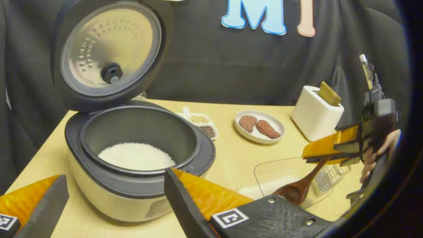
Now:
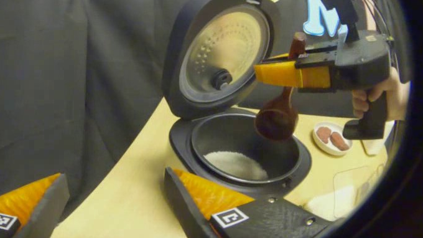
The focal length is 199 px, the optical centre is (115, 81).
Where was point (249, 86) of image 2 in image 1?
[146, 78]
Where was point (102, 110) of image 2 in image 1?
[25, 109]
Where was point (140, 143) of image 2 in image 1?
[54, 138]
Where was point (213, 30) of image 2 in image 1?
[93, 26]
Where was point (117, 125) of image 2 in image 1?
[41, 123]
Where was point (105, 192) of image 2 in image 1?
[22, 186]
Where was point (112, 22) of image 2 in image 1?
[28, 22]
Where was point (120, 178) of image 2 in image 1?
[34, 172]
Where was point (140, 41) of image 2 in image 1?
[54, 40]
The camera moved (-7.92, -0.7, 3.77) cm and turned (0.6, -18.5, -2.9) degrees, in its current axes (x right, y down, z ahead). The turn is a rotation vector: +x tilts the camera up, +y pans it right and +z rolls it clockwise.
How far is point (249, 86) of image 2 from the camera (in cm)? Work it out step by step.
Same point in image 1: (146, 78)
Lens distortion: too large to triangulate
Depth ~ 36.1 cm
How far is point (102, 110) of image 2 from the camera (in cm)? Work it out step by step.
Same point in image 1: (25, 109)
Lens distortion: too large to triangulate
Depth ~ 95.4 cm
